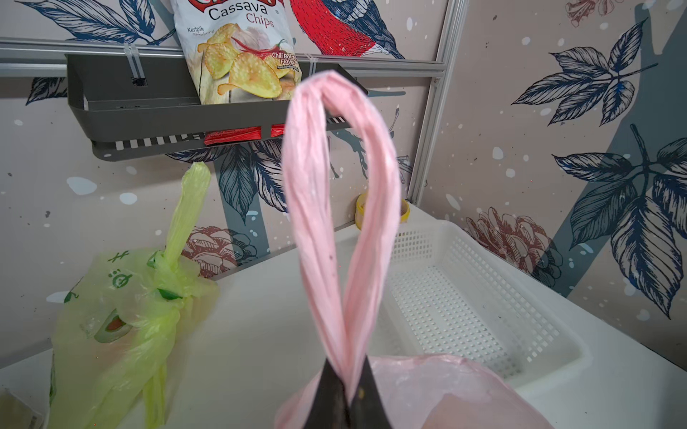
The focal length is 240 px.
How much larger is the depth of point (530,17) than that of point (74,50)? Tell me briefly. Roughly 25.3cm.
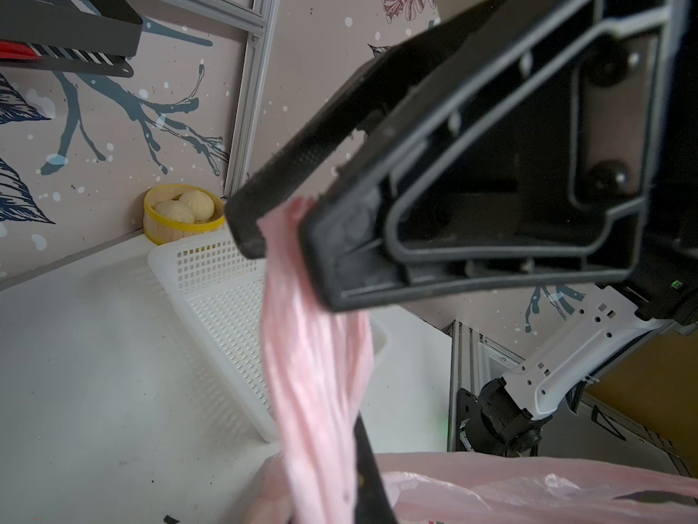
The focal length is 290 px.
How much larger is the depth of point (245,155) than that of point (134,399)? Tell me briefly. Roughly 43.9cm.
